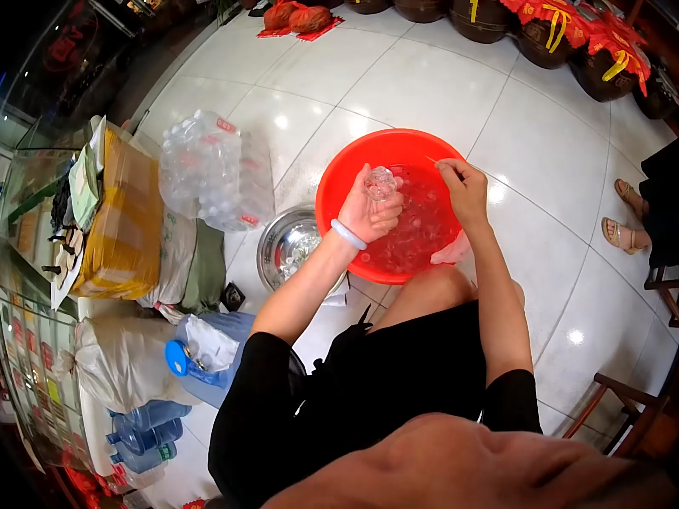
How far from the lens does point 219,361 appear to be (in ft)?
1.91

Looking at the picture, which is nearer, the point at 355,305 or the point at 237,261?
the point at 355,305

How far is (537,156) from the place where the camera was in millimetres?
698

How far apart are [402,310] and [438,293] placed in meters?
0.07

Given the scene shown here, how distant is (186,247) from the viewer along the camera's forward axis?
81.7cm

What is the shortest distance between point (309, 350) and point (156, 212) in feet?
2.37

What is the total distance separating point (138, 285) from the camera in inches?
23.95

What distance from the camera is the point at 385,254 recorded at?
0.72m

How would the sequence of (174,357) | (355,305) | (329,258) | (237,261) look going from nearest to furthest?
(329,258) < (174,357) < (355,305) < (237,261)

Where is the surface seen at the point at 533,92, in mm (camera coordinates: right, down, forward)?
(806, -700, 710)

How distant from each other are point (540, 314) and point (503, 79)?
0.98 meters

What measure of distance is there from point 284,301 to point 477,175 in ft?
1.06

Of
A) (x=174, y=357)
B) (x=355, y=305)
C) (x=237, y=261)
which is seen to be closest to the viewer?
(x=174, y=357)

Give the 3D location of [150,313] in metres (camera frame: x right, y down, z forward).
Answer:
(-0.740, 0.224, 0.799)

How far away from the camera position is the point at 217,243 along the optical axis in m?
0.98

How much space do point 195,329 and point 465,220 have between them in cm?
69.9

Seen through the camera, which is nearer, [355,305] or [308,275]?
[308,275]

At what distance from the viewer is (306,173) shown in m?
0.96

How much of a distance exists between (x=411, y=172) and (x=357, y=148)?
0.19 m

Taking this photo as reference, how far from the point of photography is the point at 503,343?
29.5cm

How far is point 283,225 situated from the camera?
2.850 feet

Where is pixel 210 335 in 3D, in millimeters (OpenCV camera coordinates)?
(-345, 213, 607)
